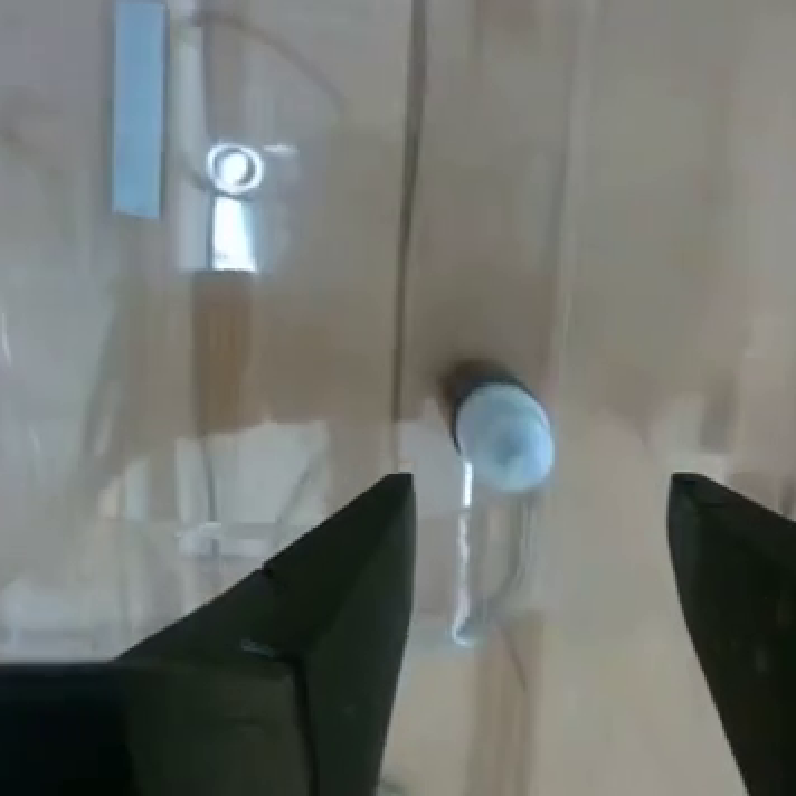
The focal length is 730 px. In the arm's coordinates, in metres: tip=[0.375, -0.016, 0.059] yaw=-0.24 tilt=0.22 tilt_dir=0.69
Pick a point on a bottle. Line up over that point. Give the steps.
Bottle: at (501, 430)
Spot straight below the gripper: (513, 447)
Gap right in the image ≈ -0.002 m
Gap up in the image ≈ 0.004 m
Image right, in the arm's axes = (cos(yaw), sin(yaw)) = (cos(-0.24), sin(-0.24)) = (0.971, -0.238)
Image up, in the arm's axes = (-sin(yaw), cos(yaw)) = (0.238, 0.971)
Move = gap right · image right + gap up · image up = -0.002 · (0.971, -0.238) + 0.004 · (0.238, 0.971) = (-0.001, 0.004) m
Target = tip + move = (0.375, -0.016) + (-0.001, 0.004) = (0.374, -0.012) m
Distance to move = √((-0.001)² + 0.004²) = 0.004 m
Lined up before moving (within 0.02 m)? 0.004 < 0.02, so yes
